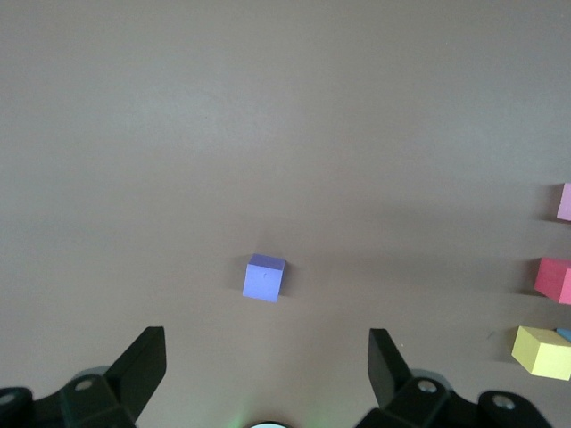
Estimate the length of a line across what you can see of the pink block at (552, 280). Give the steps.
Physical size ≈ 6.7 cm
Edges: (552, 259), (552, 299)
Size in the image = 299 − 259 = 40 px
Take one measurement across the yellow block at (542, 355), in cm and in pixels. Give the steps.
Physical size ≈ 8.4 cm
Edges: (539, 376), (547, 330)
Size in the image = √((547 − 539)² + (376 − 330)²) = 47 px
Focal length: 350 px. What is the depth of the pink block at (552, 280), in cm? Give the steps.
Distance from the camera = focal length × physical size / size in the image = 350 × 6.7 / 40 = 58.6 cm
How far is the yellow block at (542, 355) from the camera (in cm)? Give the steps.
Distance from the camera = focal length × physical size / size in the image = 350 × 8.4 / 47 = 62.6 cm
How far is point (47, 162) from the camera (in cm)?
63.9
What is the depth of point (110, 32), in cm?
59.1
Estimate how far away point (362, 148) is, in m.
0.594
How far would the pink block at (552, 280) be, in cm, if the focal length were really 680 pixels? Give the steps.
Distance from the camera = focal length × physical size / size in the image = 680 × 6.7 / 40 = 113.9 cm
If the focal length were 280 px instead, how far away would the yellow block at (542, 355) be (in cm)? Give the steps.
Distance from the camera = focal length × physical size / size in the image = 280 × 8.4 / 47 = 50.0 cm
